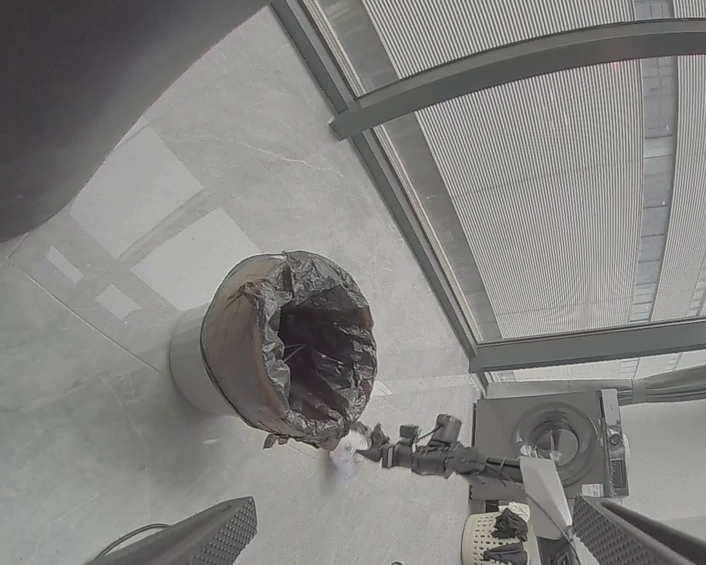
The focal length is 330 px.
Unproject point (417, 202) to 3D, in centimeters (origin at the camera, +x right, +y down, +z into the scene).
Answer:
(23.3, -30.3, 123.6)

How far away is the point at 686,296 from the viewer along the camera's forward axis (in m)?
1.122

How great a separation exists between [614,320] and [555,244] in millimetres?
654

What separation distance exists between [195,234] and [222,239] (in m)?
0.054

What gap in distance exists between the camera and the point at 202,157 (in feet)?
1.926

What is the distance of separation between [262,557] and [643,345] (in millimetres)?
1873

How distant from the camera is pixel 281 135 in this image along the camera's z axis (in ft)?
2.544

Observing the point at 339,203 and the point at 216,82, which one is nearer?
the point at 216,82

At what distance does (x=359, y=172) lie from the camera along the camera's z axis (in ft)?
3.515

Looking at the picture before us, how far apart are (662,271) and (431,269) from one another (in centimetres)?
105.3

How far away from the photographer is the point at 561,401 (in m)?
1.452

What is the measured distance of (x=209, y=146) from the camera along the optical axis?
600 mm

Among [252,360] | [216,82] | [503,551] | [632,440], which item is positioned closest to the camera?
[252,360]

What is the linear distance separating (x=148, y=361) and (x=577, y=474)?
1.709m

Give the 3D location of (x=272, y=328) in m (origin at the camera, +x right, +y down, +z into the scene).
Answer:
(-0.083, 0.045, 0.339)

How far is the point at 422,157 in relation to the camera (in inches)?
43.27

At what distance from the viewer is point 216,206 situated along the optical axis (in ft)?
1.962

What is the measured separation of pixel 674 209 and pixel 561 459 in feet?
4.235

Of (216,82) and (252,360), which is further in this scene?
(216,82)

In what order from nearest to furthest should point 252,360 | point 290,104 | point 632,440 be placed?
point 252,360, point 290,104, point 632,440

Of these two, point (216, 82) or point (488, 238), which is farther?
point (488, 238)

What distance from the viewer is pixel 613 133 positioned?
0.822m

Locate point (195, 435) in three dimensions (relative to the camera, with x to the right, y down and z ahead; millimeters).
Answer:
(-251, 225, 466)
